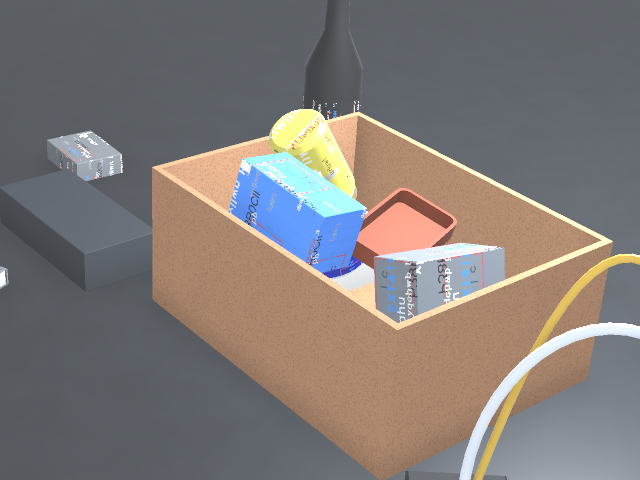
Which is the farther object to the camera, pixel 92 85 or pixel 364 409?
pixel 92 85

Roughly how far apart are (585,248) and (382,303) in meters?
0.212

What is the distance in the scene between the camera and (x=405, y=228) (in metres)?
1.389

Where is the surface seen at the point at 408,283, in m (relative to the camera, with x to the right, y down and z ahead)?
(0.087, 0.043, 1.243)

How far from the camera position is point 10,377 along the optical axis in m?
1.313

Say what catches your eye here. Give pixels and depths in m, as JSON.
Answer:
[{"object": "box", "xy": [85, 155], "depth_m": 1.730}]

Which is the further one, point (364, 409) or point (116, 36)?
point (116, 36)

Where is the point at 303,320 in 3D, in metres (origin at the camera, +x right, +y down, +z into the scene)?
(-0.016, 0.079, 1.231)

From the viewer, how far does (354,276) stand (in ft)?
4.900

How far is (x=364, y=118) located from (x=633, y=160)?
0.548 m

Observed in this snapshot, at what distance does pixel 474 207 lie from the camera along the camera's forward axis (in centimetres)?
142.8

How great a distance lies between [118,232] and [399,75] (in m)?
0.804

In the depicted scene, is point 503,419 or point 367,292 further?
point 367,292

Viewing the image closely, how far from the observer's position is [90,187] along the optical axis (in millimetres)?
1596

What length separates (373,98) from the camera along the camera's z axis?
6.739ft

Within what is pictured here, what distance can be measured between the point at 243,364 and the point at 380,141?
0.348 meters

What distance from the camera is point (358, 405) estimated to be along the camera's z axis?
119.6cm

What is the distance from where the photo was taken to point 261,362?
4.307 ft
